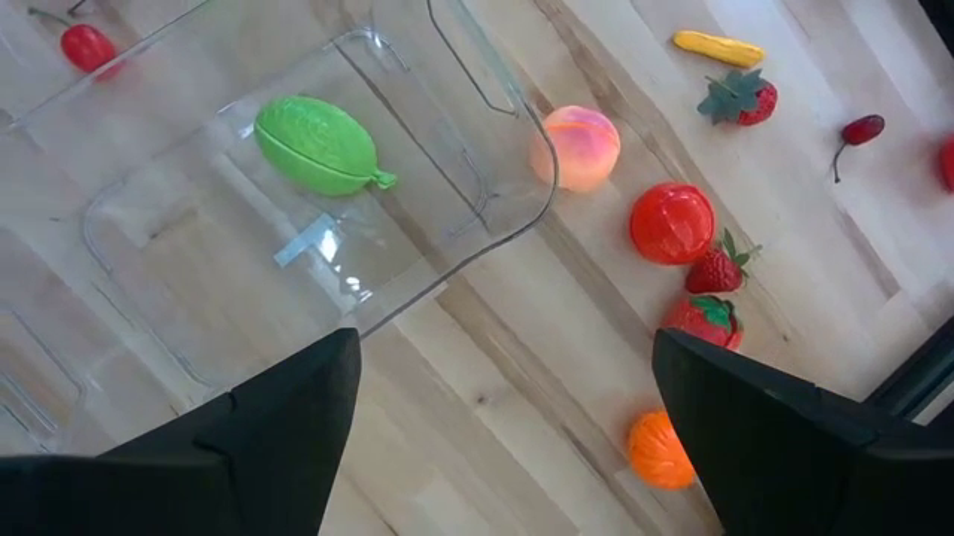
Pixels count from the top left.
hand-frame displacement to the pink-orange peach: Right by 5.5 cm; up by 2.7 cm; forward by 20.1 cm
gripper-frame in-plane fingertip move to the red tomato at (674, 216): Right by 11.5 cm; down by 2.2 cm
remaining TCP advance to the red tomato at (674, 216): 20.1 cm
